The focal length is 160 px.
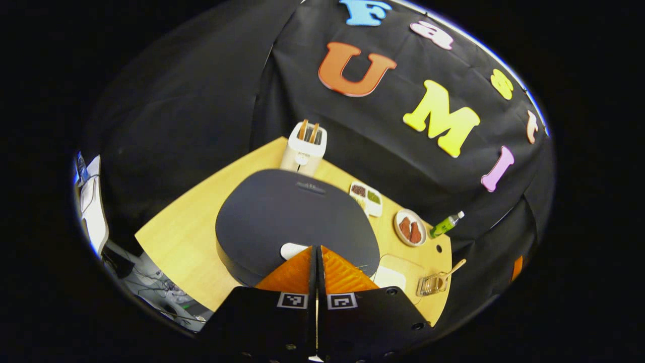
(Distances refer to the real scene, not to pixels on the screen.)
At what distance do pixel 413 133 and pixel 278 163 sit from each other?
1.902ft

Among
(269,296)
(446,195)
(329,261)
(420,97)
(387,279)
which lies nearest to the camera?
(269,296)

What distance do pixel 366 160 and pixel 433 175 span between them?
0.355m

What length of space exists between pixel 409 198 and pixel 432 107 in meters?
0.529

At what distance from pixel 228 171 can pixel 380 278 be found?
573mm

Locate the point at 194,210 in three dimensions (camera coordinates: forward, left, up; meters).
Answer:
(0.312, 0.326, -0.080)

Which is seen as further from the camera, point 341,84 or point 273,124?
point 273,124

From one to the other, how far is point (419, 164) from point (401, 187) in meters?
0.171

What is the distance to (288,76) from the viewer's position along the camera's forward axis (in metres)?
0.568

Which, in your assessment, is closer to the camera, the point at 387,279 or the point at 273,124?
the point at 387,279

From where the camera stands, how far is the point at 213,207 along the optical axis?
1.137 ft

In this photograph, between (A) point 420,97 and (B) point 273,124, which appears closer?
(A) point 420,97

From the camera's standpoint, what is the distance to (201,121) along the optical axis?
509 mm

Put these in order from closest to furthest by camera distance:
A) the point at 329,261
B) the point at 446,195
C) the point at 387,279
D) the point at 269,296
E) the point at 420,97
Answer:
the point at 269,296 < the point at 329,261 < the point at 387,279 < the point at 420,97 < the point at 446,195

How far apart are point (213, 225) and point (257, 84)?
69.9 cm

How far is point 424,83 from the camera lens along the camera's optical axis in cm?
43.7

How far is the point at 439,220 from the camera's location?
69.9 centimetres

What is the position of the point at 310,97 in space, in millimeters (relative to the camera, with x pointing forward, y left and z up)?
(621, 48, 430)

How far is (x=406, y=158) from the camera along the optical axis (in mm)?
659

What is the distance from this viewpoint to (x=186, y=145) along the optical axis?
0.525 meters

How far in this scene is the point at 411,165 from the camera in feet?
2.193

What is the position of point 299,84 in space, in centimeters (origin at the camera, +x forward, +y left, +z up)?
(58.8, 10.0, 49.9)

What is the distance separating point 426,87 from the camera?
44.4 centimetres
